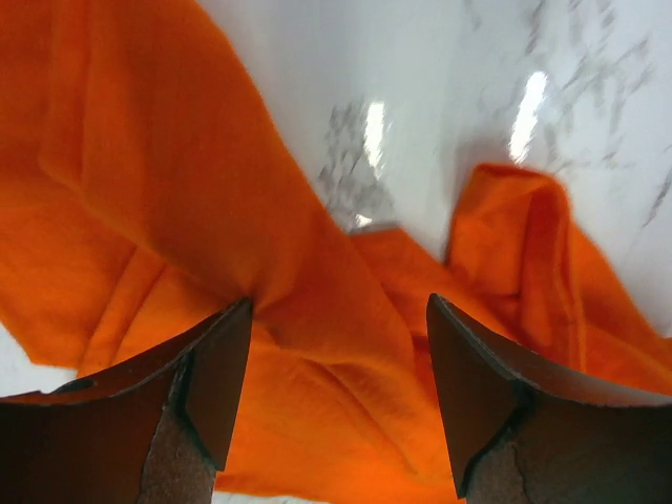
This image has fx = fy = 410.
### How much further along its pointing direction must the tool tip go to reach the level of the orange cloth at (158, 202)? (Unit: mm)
15 millimeters

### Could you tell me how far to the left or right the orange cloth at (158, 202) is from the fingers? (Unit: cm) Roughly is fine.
Left by 6 centimeters

